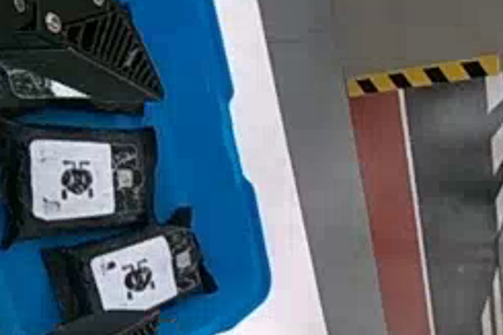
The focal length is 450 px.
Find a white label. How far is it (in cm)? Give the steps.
Location: (72, 169)
Edges: (31, 180), (111, 176)
Span in pixels = sqrt((111 - 31)**2 + (180 - 176)**2) = 80 px
Actual span ~ 5.9 cm
Depth = focal length * actual span / span in pixels = 450 * 5.9 / 80 = 33.2 cm
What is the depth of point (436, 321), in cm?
389.7
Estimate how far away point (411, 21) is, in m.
2.19
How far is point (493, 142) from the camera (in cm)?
685.8
